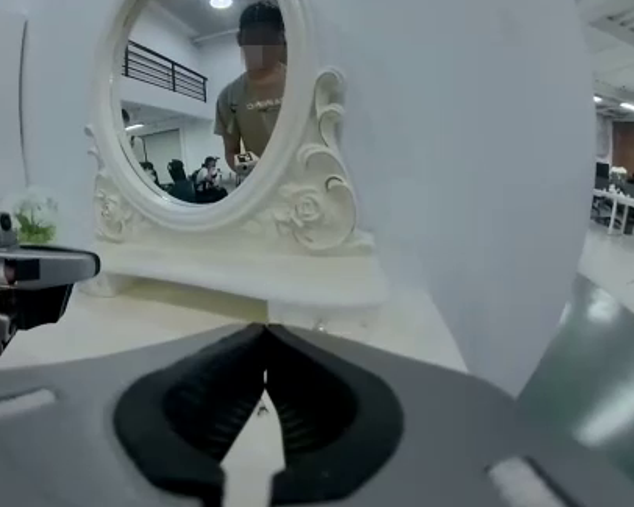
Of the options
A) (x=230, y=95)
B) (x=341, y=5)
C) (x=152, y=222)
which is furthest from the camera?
(x=152, y=222)

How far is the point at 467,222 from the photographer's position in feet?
1.411

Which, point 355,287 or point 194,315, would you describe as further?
point 194,315

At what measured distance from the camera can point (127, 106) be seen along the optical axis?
38.6cm

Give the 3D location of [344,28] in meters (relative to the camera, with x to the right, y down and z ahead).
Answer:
(0.067, -0.377, 0.299)

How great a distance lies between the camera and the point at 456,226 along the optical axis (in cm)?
43.5

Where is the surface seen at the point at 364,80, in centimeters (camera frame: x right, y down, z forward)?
(9.4, -28.8, 33.9)

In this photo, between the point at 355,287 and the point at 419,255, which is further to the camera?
the point at 419,255

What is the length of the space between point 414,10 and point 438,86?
0.486 ft

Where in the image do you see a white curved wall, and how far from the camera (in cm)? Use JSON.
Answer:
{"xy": [453, 91], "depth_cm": 33.8}

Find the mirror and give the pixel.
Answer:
(210, 74)

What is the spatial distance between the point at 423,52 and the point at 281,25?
0.851 feet

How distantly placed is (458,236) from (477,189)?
0.094 m

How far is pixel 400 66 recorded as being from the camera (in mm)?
325

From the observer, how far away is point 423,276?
0.484 m

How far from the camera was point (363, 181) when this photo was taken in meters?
0.425

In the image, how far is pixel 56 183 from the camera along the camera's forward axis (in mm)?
470

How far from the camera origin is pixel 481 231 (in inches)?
17.15

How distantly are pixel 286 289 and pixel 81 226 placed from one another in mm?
695
